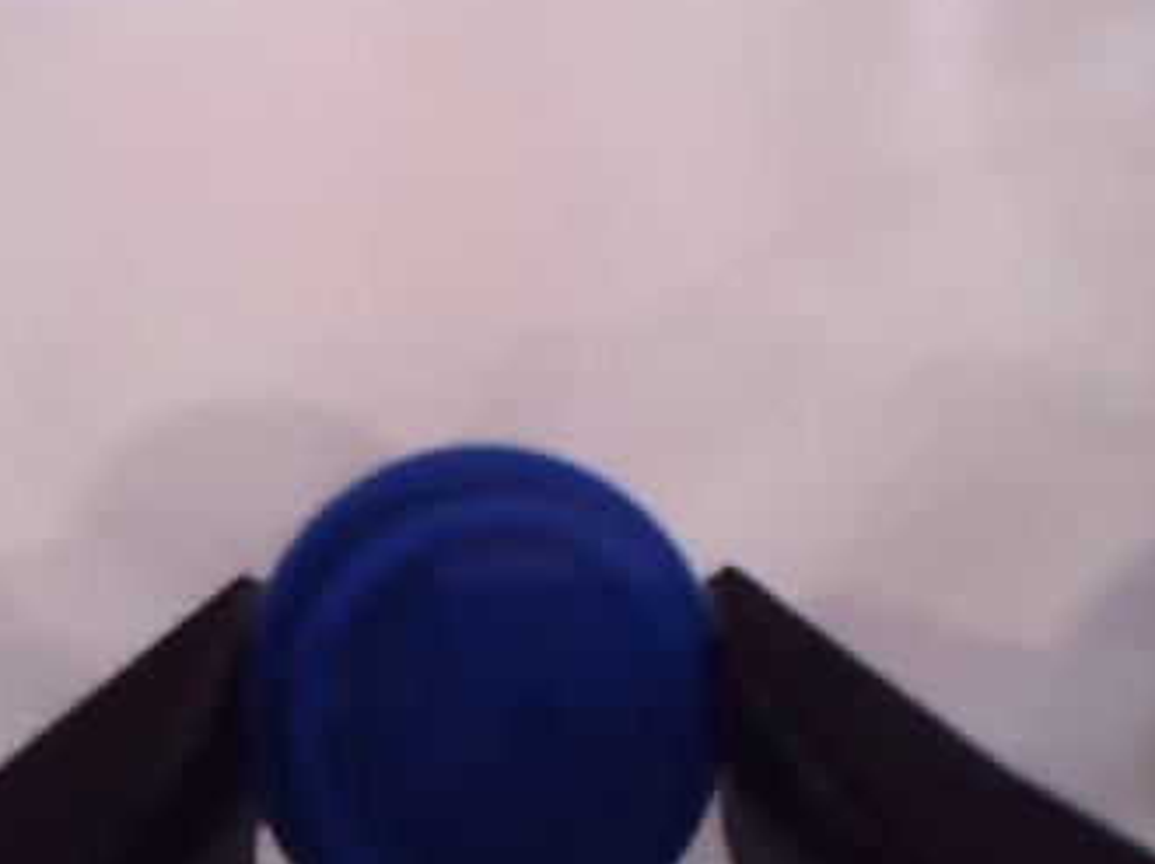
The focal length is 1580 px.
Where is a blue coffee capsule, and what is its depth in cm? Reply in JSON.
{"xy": [481, 694], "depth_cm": 10.9}
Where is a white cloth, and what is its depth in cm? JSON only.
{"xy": [442, 15], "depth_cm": 18.9}
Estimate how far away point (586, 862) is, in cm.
10.8
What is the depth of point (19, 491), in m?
0.17
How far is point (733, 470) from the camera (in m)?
0.19
